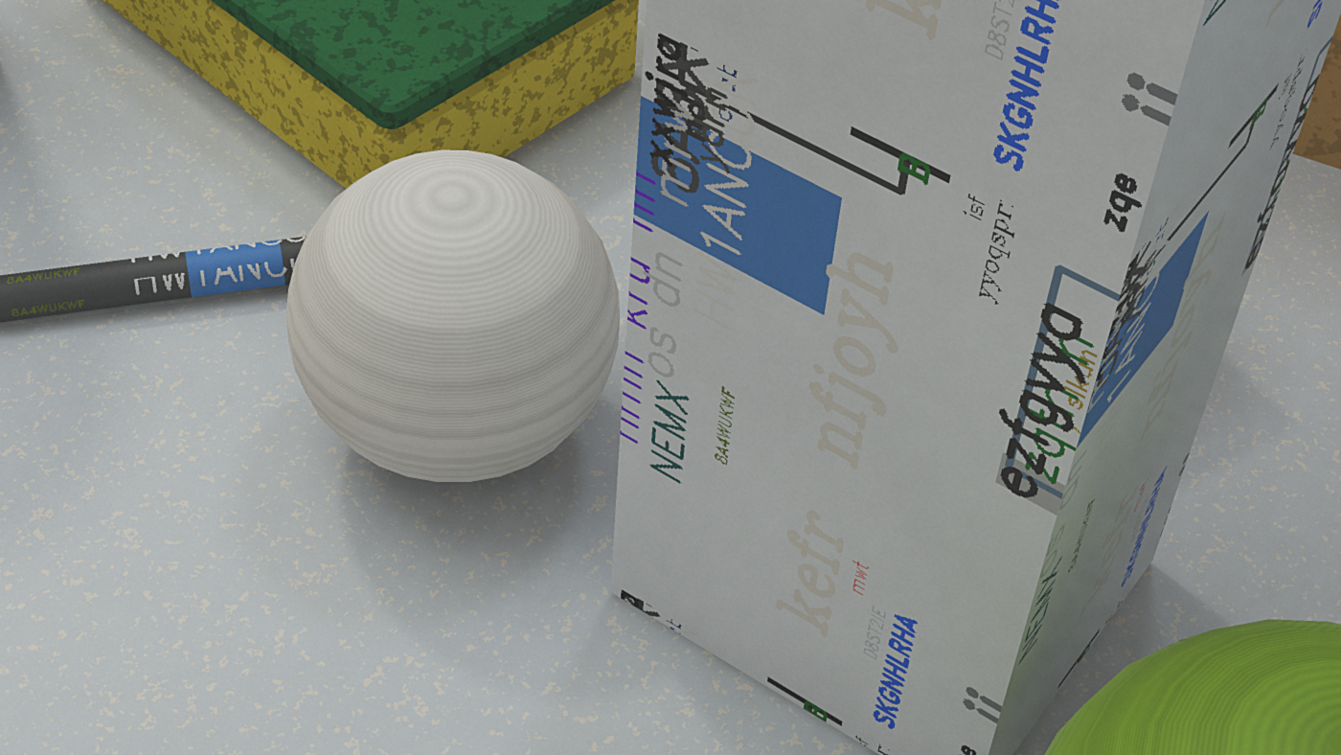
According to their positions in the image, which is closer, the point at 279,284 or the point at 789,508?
the point at 789,508

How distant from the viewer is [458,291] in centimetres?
36.5

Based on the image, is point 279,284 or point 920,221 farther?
point 279,284

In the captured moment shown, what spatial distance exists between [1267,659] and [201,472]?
191mm

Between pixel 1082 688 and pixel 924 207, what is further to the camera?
pixel 1082 688

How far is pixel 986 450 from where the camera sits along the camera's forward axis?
311 mm

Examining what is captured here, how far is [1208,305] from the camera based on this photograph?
0.33 metres

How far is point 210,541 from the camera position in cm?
39.4

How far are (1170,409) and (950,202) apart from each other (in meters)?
0.08

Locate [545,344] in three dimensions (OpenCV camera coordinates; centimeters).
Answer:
(-2.0, -0.5, 37.1)

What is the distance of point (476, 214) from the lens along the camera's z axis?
0.37 metres

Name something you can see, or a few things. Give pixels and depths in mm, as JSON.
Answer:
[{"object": "ball", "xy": [453, 316], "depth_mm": 365}]

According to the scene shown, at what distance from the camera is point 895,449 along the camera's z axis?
32.2cm

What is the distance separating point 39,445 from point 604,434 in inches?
3.94

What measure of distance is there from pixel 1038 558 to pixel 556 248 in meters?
0.10

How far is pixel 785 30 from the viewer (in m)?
0.28

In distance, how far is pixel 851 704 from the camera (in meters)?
0.37

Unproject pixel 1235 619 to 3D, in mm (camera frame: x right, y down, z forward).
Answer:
(97, 42, 395)
